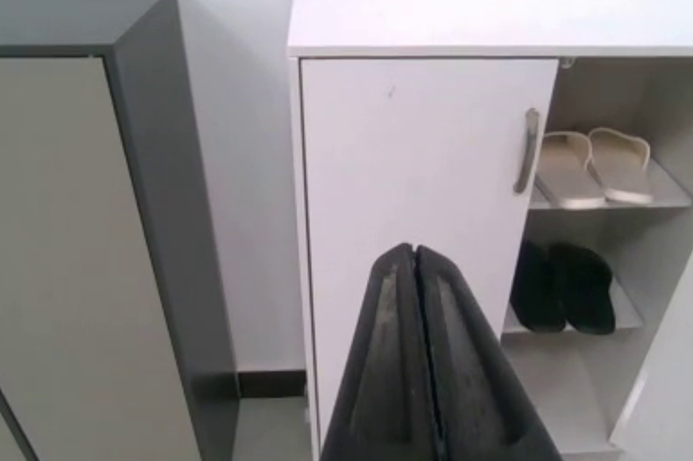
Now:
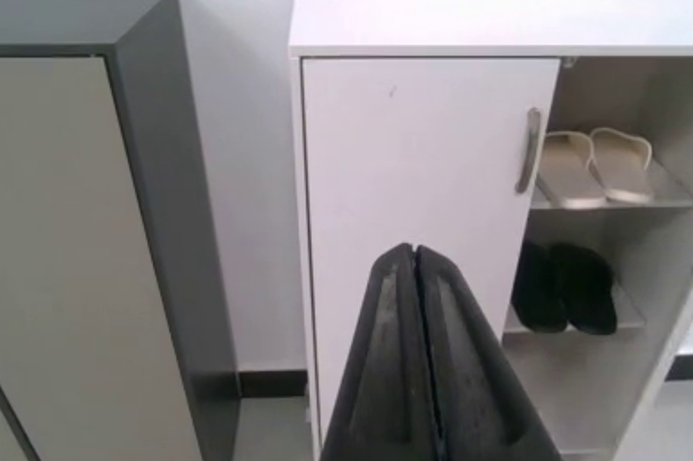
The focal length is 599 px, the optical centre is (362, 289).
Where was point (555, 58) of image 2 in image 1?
[553, 58]
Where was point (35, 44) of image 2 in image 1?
[33, 45]
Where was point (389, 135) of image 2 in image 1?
[387, 136]
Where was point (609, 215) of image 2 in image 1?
[608, 215]
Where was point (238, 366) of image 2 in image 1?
[237, 366]
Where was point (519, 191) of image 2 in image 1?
[517, 192]
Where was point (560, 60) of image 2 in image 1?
[559, 60]
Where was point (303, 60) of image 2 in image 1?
[301, 61]
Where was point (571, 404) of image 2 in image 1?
[570, 404]
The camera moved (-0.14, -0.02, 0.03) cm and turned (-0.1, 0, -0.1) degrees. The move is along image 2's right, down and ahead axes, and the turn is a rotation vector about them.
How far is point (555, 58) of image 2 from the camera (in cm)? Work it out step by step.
Match in image 1: (553, 58)
Lens distortion: small
Without the rotation = (553, 58) rotated by (0.1, 0, 0.1) degrees = (554, 57)
Parallax in x = 554 - 555 = -1 px, too small to triangulate
Depth ≈ 56.4 cm
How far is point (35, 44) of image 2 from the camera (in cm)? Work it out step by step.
Match in image 1: (33, 45)
Lens distortion: small
Without the rotation = (33, 45) rotated by (0.1, 0, 0.1) degrees = (33, 43)
Parallax in x = 33 - 35 = -2 px, too small to triangulate
Depth ≈ 53.5 cm
